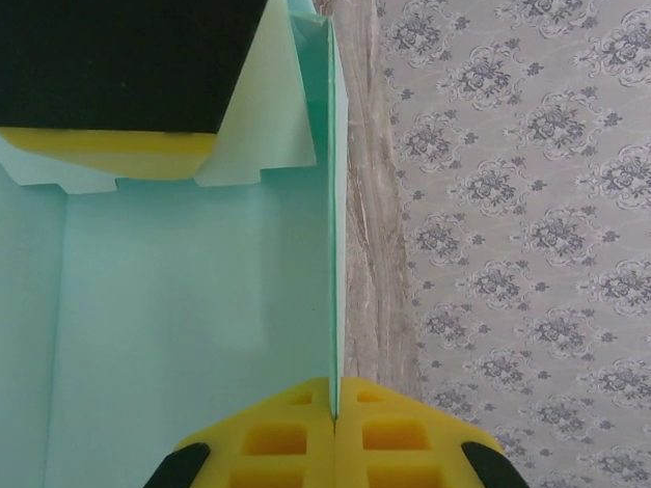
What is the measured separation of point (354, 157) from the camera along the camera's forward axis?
0.36 metres

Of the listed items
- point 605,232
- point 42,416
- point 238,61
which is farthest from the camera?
point 605,232

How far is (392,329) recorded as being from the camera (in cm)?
43.8

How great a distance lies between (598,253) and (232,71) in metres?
0.47

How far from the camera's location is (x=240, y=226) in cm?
13.7

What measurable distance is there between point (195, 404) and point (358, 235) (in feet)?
0.82

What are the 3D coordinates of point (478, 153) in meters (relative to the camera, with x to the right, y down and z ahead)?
(0.167, -0.100, 0.442)

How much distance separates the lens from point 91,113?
6.7cm

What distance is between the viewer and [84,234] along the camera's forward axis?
140 mm

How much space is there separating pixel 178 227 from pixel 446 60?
39.0cm

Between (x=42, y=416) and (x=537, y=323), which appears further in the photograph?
(x=537, y=323)

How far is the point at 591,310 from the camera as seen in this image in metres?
0.44

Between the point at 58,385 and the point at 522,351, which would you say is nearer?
the point at 58,385

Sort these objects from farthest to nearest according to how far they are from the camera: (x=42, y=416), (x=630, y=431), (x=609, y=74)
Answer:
(x=630, y=431) > (x=609, y=74) > (x=42, y=416)

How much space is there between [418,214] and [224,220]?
1.264 feet

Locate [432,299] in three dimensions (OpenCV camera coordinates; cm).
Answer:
(13.7, 7.1, 51.8)

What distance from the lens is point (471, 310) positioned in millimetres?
500

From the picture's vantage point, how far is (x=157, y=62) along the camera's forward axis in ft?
0.20

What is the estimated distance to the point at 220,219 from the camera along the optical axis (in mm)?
137

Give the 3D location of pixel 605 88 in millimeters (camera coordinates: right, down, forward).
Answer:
(264, -146, 375)

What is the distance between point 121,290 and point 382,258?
30.7cm

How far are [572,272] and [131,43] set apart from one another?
485 millimetres
